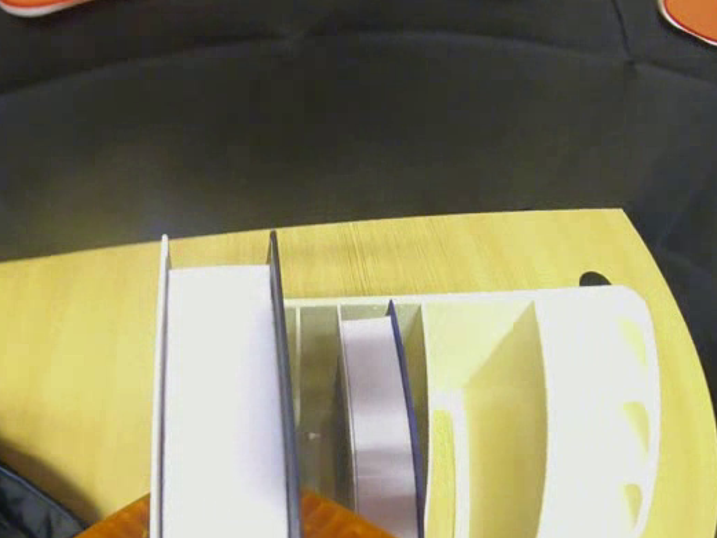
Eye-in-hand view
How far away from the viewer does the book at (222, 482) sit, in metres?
0.105 metres

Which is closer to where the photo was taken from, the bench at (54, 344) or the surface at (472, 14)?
The surface at (472, 14)

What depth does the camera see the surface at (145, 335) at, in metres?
0.459 metres

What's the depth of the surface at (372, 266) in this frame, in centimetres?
54.8 centimetres

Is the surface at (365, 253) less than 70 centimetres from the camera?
Yes

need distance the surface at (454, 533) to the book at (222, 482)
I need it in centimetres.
35.7 centimetres

